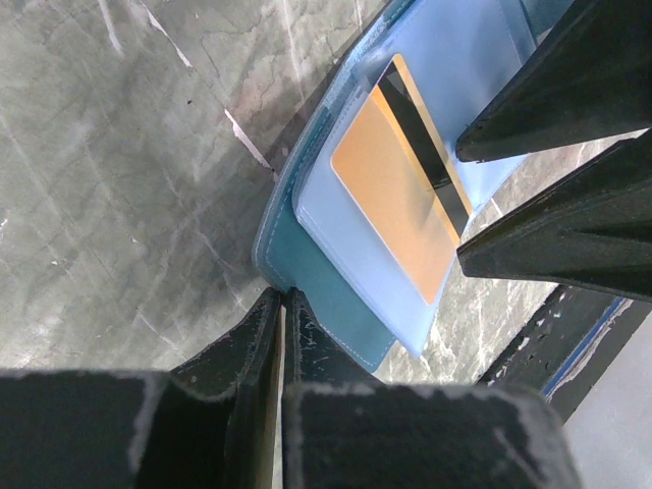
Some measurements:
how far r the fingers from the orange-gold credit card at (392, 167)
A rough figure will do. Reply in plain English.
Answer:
About 2 inches.
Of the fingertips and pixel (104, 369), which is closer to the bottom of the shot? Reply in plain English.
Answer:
Pixel (104, 369) is nearer the bottom of the shot than the fingertips.
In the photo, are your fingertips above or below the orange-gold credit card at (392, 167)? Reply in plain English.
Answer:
The fingertips appear below the orange-gold credit card at (392, 167) in the photo.
